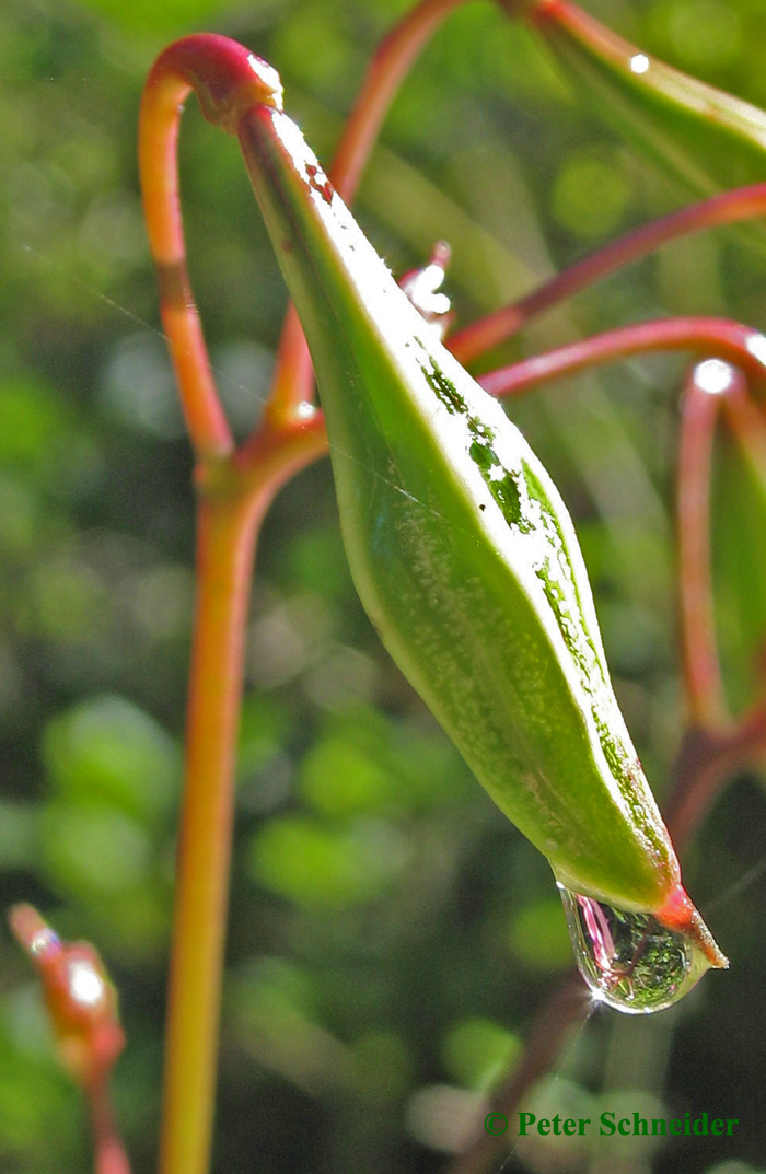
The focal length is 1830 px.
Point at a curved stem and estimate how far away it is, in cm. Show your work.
Pixel: (174, 259)
Endpoints: (153, 69), (206, 456)
Apparent size = sqrt((206 - 153)^2 + (456 - 69)^2) = 391 px
Physical size ≈ 1.2 cm
Depth = focal length * physical size / apparent size = 1830 * 1.2 / 391 = 5.6 cm
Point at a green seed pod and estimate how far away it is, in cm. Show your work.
Pixel: (472, 568)
Endpoints: (253, 111), (675, 984)
Apparent size = sqrt((675 - 253)^2 + (984 - 111)^2) = 970 px
Physical size ≈ 2.3 cm
Depth = focal length * physical size / apparent size = 1830 * 2.3 / 970 = 4.3 cm
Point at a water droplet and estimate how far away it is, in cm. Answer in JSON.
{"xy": [629, 955], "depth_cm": 4.6}
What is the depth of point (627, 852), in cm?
4.2
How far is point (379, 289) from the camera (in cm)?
4.4
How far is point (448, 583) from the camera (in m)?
0.043
